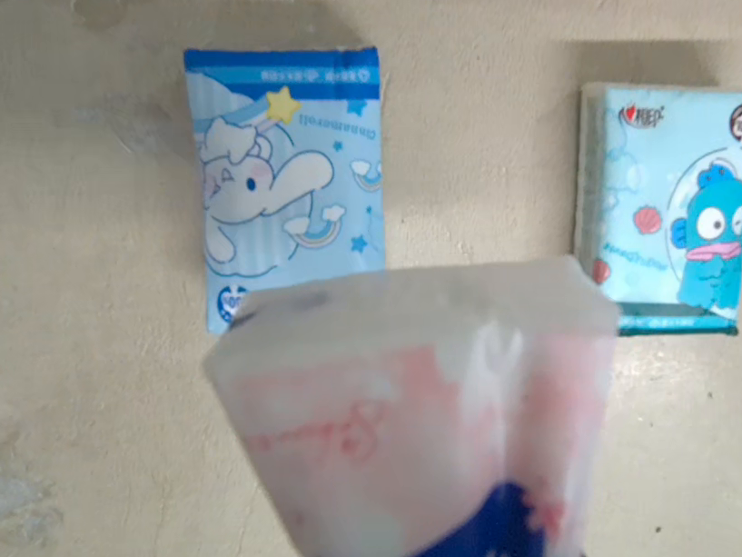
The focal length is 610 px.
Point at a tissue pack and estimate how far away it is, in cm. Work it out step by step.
Location: (668, 142)
Opposite edges: (662, 331), (675, 87)
Span in the image = sqrt((675 - 662)^2 + (331 - 87)^2) = 244 px
Physical span ≈ 6.9 cm
Distance = focal length * physical span / span in the image = 610 * 6.9 / 244 = 17.2 cm
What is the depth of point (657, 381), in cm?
22.5
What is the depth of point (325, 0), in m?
0.18
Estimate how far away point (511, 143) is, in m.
0.20
